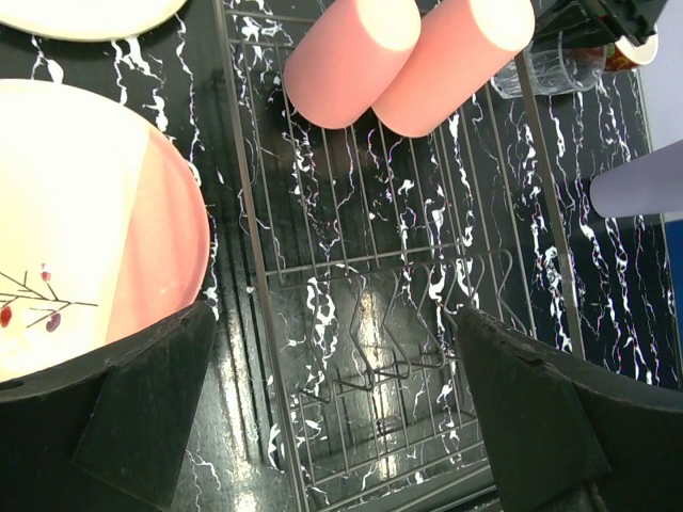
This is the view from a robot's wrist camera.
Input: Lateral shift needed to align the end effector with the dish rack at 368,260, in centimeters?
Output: 2.5 centimeters right
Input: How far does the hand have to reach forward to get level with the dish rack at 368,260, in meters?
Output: 0.172 meters
